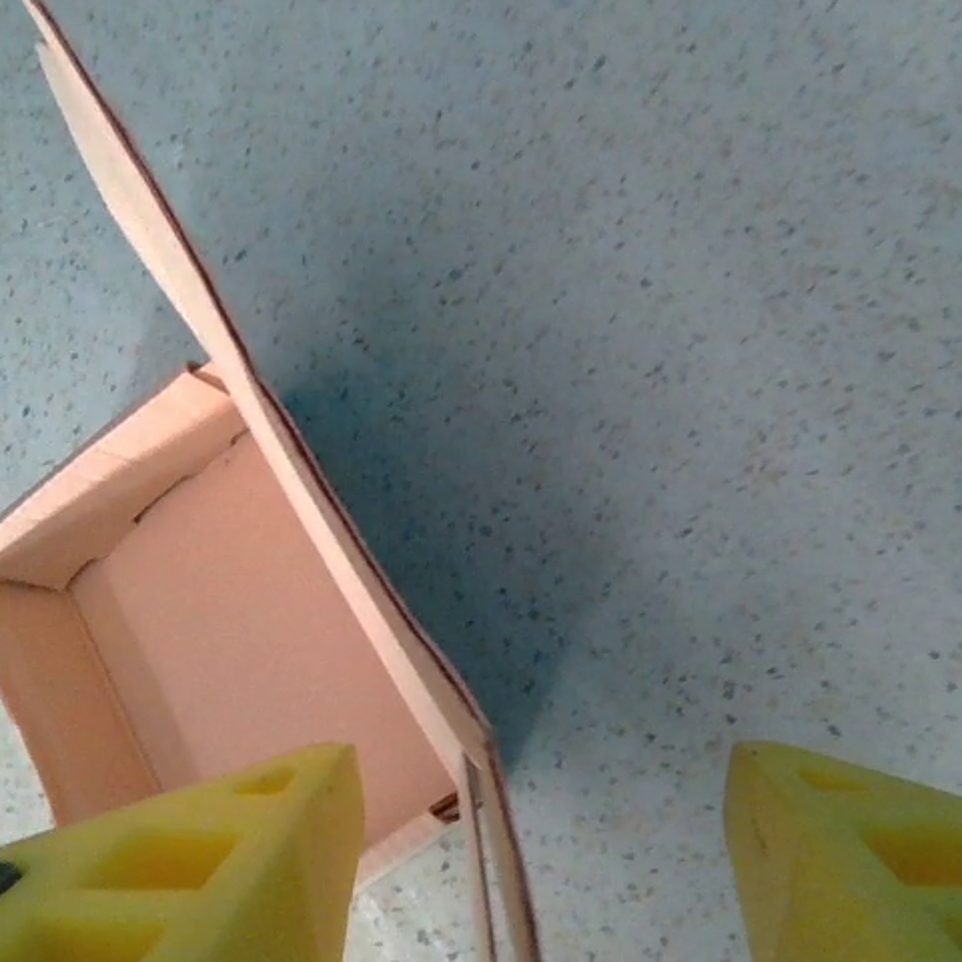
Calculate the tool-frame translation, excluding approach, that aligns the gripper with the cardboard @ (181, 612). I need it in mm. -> You'd move 120 mm to the left and 82 mm down.
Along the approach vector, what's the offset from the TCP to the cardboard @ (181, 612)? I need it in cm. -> Approx. 15.0 cm.
